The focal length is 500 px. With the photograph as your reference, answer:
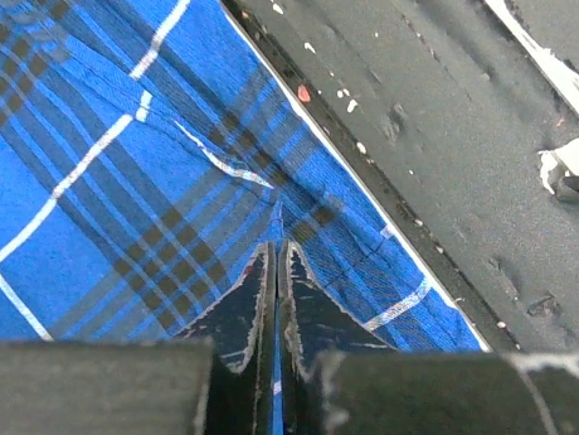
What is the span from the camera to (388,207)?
17.2 cm

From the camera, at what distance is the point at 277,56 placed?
0.562ft

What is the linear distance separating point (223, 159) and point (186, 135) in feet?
0.06

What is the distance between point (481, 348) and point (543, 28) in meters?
0.10

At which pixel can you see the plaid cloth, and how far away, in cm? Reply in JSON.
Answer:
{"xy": [66, 140], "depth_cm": 19.3}

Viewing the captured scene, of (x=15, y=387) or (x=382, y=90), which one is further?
(x=382, y=90)

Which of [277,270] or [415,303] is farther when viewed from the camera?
[415,303]

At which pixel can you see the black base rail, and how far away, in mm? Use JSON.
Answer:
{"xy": [481, 78], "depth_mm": 155}

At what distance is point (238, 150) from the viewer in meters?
0.18

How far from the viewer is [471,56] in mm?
155

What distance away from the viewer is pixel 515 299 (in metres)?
0.17

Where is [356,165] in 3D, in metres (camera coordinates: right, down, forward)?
(0.024, -0.018, 0.172)

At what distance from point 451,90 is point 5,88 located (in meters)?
0.17

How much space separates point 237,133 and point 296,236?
4.3 cm

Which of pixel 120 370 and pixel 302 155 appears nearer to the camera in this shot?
pixel 120 370

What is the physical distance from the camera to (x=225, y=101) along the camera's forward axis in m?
0.17

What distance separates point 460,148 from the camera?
16.1 centimetres

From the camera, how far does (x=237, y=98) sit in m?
0.17

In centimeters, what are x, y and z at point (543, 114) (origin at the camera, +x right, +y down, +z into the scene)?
(8.0, -3.2, 15.3)
